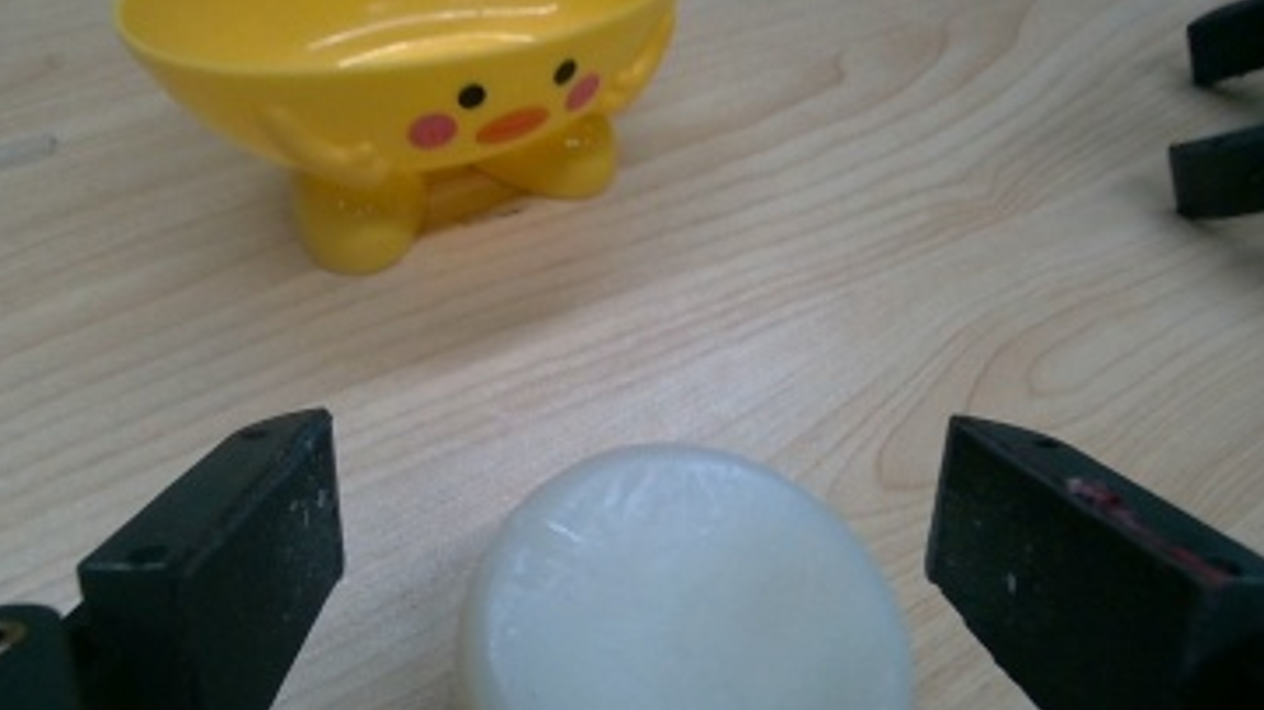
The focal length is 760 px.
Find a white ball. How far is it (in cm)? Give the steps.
Pixel: (688, 652)
Edge pixels: (460, 636), (905, 636)
Size in the image = 905 - 460 = 445 px
Real size: about 6.5 cm
Depth = focal length * real size / size in the image = 760 * 6.5 / 445 = 11.1 cm
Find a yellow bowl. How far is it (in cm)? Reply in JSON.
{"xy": [383, 85], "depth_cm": 14.1}
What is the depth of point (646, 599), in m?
0.110
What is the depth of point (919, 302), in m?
0.194
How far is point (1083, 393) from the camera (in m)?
0.182
